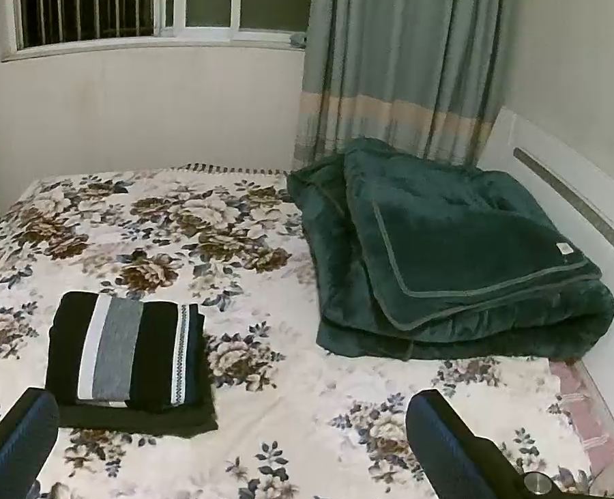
[INFO] the point at column 104, row 439 depth: 64.4 cm
[INFO] front-most of the point at column 503, row 370, the point at column 58, row 76: the point at column 503, row 370
[INFO] the point at column 470, row 289 camera range: 85.1 cm
